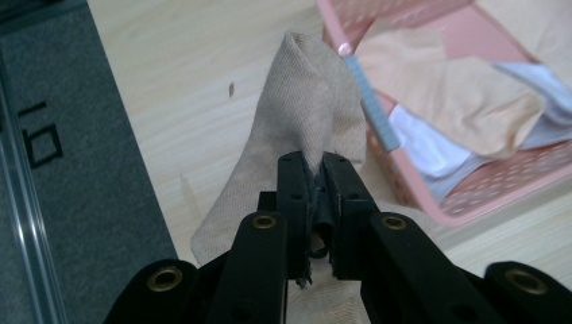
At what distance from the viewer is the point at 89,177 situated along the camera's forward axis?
96.3cm

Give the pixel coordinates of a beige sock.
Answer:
[297,128]

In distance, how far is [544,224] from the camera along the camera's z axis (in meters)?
0.28

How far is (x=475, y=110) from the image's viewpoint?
0.27 m

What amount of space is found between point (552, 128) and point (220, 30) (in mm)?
346

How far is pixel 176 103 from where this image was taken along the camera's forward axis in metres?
0.31

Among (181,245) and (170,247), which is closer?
(181,245)

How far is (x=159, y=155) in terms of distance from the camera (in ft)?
0.99

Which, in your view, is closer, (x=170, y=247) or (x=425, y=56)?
(x=425, y=56)

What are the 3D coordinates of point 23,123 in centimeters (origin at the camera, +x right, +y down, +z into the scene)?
(-90.5, -13.4, 100.1)

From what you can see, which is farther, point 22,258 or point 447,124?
point 22,258

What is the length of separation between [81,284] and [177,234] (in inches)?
34.56

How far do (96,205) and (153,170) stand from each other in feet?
2.69

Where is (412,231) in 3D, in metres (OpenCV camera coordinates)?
(0.030, 0.016, 0.069)

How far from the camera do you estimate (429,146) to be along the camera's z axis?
28.1cm

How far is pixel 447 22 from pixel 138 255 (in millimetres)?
986

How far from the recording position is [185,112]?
308mm

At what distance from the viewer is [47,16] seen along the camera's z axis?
107.1cm
